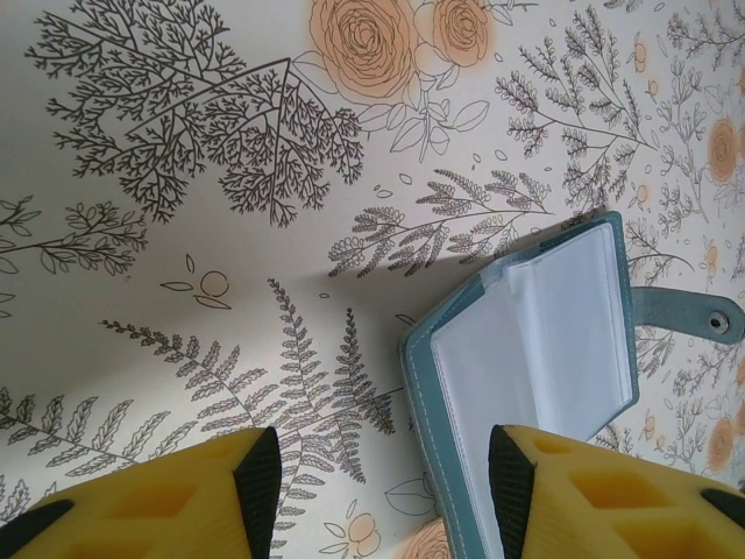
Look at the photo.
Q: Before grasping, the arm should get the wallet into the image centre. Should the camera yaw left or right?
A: right
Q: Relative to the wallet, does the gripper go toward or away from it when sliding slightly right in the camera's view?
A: toward
